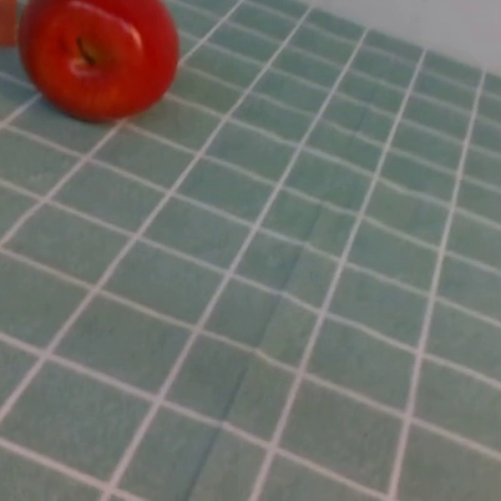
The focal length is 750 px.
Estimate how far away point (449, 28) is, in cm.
59.6
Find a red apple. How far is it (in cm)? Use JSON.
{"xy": [100, 42], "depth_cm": 38.7}
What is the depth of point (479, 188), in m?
0.477
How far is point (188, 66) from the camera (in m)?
0.504
